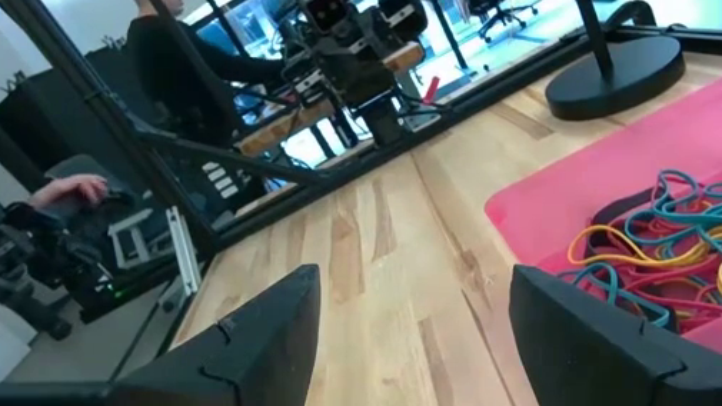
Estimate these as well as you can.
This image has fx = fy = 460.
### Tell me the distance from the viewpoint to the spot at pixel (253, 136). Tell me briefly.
The distance from the camera to the spot at pixel (253, 136) is 72.0 inches.

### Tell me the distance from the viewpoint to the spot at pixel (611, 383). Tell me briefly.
The distance from the camera to the spot at pixel (611, 383) is 2.6 inches.

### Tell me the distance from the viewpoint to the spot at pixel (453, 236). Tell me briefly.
The distance from the camera to the spot at pixel (453, 236) is 18.4 inches.

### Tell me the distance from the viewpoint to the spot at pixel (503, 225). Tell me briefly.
The distance from the camera to the spot at pixel (503, 225) is 14.1 inches.

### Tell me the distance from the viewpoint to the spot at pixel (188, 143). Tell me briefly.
The distance from the camera to the spot at pixel (188, 143) is 30.1 inches.

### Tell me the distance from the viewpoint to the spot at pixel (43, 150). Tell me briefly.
The distance from the camera to the spot at pixel (43, 150) is 112.8 inches.

